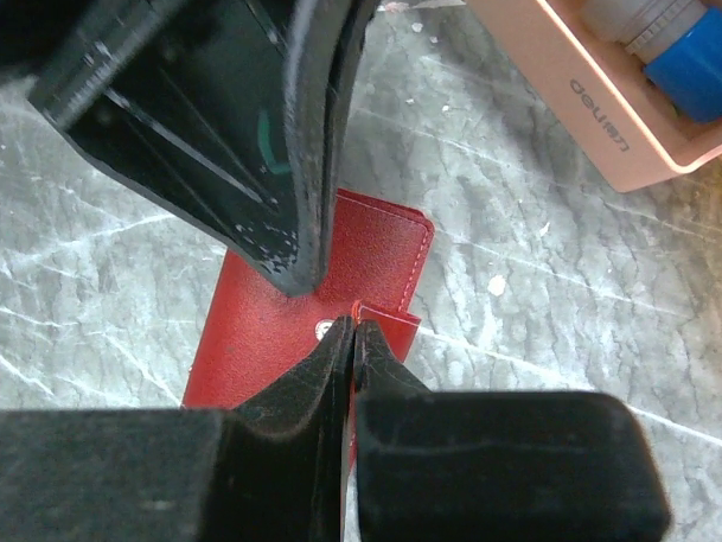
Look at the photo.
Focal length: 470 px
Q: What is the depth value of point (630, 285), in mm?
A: ~185 mm
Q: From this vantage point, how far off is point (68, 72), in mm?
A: ~96 mm
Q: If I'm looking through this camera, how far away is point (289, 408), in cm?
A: ~7.9 cm
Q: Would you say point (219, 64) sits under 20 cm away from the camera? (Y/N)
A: Y
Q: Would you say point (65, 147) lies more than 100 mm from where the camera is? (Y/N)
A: Y
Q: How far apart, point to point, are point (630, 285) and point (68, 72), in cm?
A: ~19.7 cm
